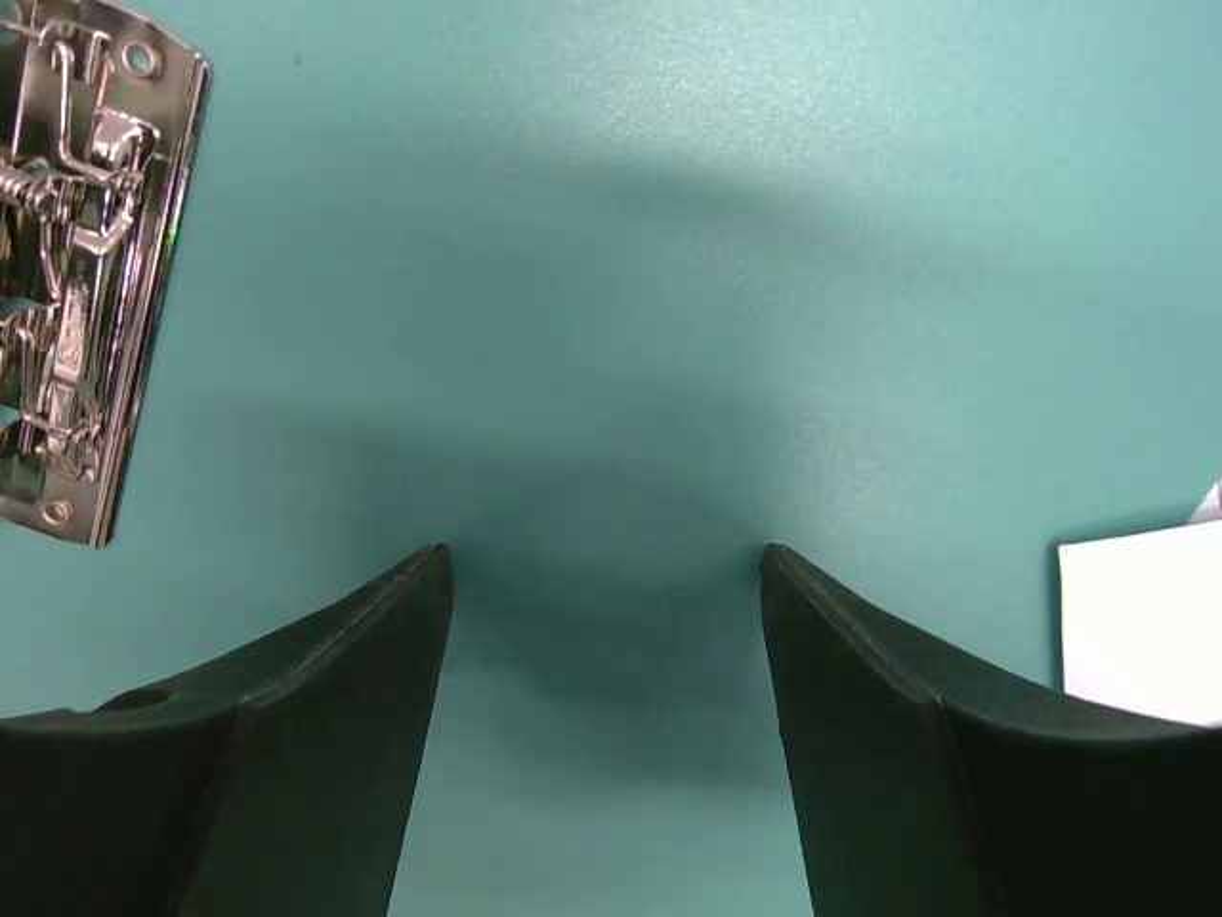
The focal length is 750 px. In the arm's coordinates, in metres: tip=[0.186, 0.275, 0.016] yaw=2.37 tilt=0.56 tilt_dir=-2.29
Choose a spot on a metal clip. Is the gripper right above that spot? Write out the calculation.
Metal clip: at (104, 90)
Going straight down, the gripper lands at: (605, 557)
Error right in the image ≈ -0.083 m
Error up in the image ≈ 0.085 m
Image right, in the arm's axes = (cos(yaw), sin(yaw)) = (cos(2.37), sin(2.37)) = (-0.717, 0.697)
Image up, in the arm's axes = (-sin(yaw), cos(yaw)) = (-0.697, -0.717)
Move = error right × image right + error up × image up = -0.083 × (-0.717, 0.697) + 0.085 × (-0.697, -0.717) = (0.000, -0.119) m
Target = tip + move = (0.186, 0.275) + (0.000, -0.119) = (0.186, 0.156) m
Length of the move = √(0.000² + (-0.119)²) = 0.119 m
Lined up (within 0.02 m)? 0.119 ≥ 0.02, so no
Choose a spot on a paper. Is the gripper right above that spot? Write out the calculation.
Paper: at (1142, 593)
Going straight down, the gripper lands at: (605, 557)
Error right in the image ≈ 0.110 m
Error up in the image ≈ -0.007 m
Image right, in the arm's axes = (cos(yaw), sin(yaw)) = (cos(2.37), sin(2.37)) = (-0.717, 0.697)
Image up, in the arm's axes = (-sin(yaw), cos(yaw)) = (-0.697, -0.717)
Move = error right × image right + error up × image up = 0.110 × (-0.717, 0.697) + (-0.007) × (-0.697, -0.717) = (-0.074, 0.082) m
Target = tip + move = (0.186, 0.275) + (-0.074, 0.082) = (0.112, 0.357) m
Length of the move = √((-0.074)² + 0.082²) = 0.110 m
Lined up (within 0.02 m)? 0.110 ≥ 0.02, so no
